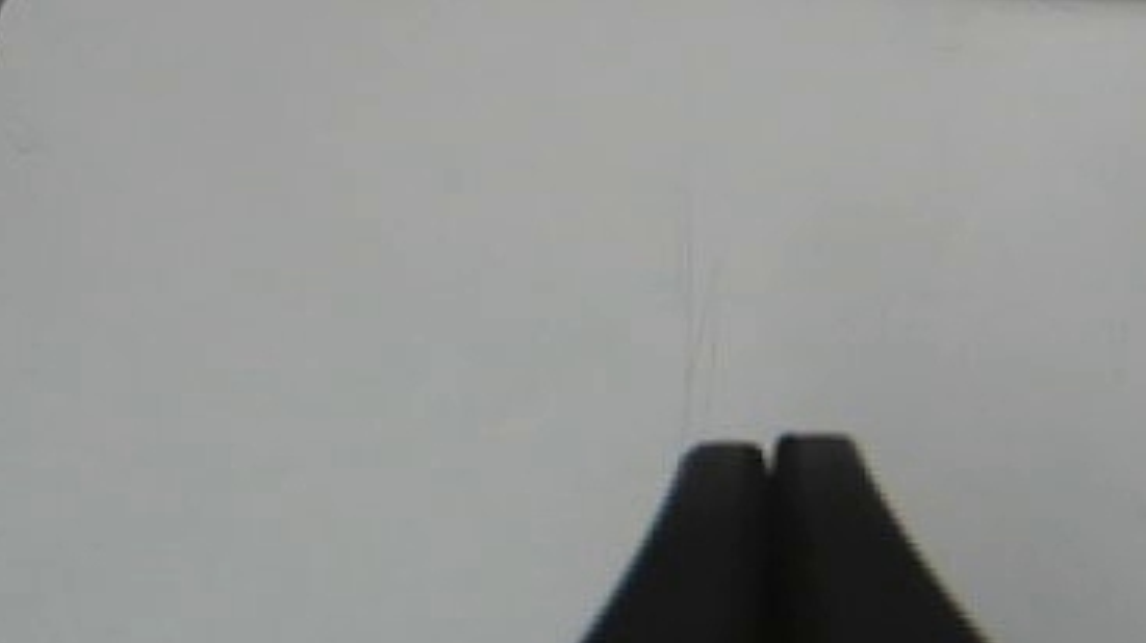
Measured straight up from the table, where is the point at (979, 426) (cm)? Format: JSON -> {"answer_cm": 0.0}
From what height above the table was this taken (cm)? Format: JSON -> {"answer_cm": 35.0}
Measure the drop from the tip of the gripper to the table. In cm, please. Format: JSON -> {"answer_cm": 23.9}
